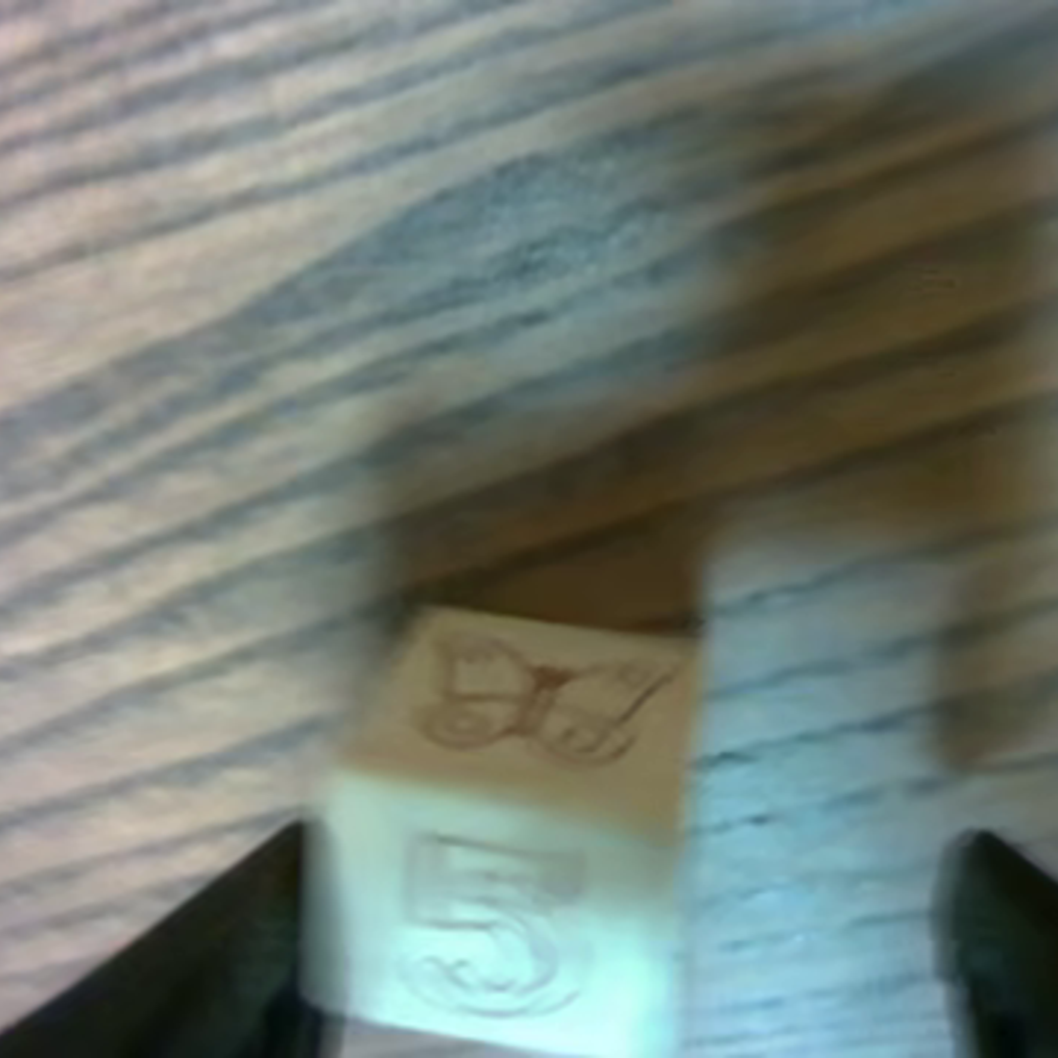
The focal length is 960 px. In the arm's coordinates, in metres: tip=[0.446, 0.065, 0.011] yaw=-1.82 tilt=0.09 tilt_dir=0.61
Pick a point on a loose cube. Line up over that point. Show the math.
Loose cube: at (512, 839)
Going straight down, the gripper lands at: (662, 875)
Gap right in the image ≈ -0.012 m
Gap up in the image ≈ 0.014 m
Image right, in the arm's axes = (cos(yaw), sin(yaw)) = (cos(-1.82), sin(-1.82)) = (-0.247, -0.969)
Image up, in the arm's axes = (-sin(yaw), cos(yaw)) = (0.969, -0.247)
Move = gap right * image right + gap up * image up = -0.012 * (-0.247, -0.969) + 0.014 * (0.969, -0.247) = (0.017, 0.008) m
New position = tip + move = (0.446, 0.065) + (0.017, 0.008) = (0.463, 0.073) m
Distance to move = sqrt(0.017^2 + 0.008^2) = 0.019 m
Lined up to begin with (within 0.02 m)? 0.019 < 0.02, so yes
